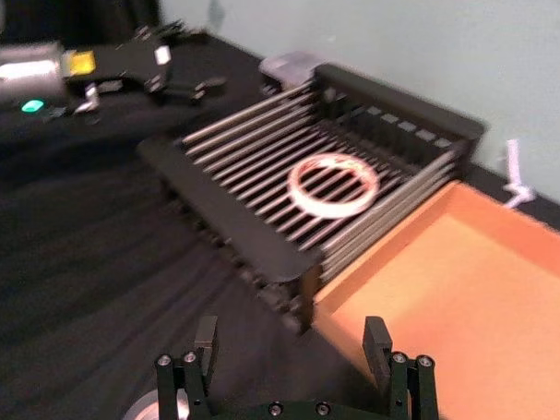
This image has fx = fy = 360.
Measured from the camera, point 345,205 sits behind point 442,325 by 72 mm.
Measured from the camera, point 235,78 sits behind point 257,280 by 329 mm.
Measured from the camera, point 34,11 sits behind point 276,154 by 405 mm.
The image puts point 145,204 at a depth of 414 mm.
